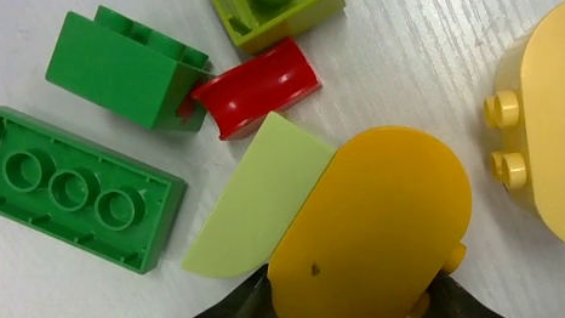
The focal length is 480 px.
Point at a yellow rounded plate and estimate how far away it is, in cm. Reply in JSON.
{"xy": [381, 223], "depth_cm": 11.7}
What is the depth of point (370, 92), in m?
0.145
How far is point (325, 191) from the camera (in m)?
0.116
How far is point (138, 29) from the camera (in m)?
0.127
